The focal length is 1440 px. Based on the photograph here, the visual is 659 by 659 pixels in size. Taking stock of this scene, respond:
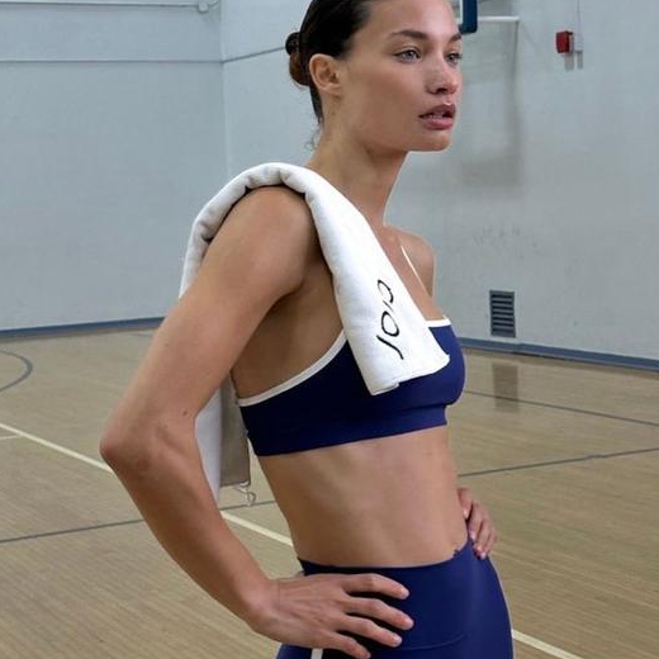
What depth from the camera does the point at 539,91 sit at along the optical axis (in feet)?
28.6

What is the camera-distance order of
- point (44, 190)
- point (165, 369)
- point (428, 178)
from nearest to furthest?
point (165, 369) < point (428, 178) < point (44, 190)

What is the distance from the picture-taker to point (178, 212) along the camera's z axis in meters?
12.7

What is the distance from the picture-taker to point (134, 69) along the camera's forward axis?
12382 mm

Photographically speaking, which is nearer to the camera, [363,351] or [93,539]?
[363,351]

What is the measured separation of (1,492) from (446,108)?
4.48m

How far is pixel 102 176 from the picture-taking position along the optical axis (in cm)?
1228

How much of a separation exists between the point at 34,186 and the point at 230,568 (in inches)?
435

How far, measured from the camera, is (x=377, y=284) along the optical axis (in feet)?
4.46

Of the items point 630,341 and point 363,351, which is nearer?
point 363,351

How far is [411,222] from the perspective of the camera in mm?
10163

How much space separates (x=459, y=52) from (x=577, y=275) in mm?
7205

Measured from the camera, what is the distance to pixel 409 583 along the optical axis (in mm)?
1396

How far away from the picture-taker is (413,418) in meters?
1.40

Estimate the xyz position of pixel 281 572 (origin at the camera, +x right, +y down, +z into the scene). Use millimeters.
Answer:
(-138, 703, 4187)

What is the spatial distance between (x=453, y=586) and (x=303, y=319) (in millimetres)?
307

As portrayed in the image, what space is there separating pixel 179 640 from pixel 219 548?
2.39 meters

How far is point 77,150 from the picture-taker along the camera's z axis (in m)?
12.2

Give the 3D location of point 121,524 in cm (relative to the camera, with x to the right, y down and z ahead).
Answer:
(-72, 67, 499)

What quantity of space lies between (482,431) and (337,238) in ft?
16.8

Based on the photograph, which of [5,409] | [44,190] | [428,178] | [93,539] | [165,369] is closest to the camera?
[165,369]

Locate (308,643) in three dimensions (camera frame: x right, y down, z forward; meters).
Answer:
(-0.02, 0.29, 1.33)

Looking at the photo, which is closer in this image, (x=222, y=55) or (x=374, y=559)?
(x=374, y=559)
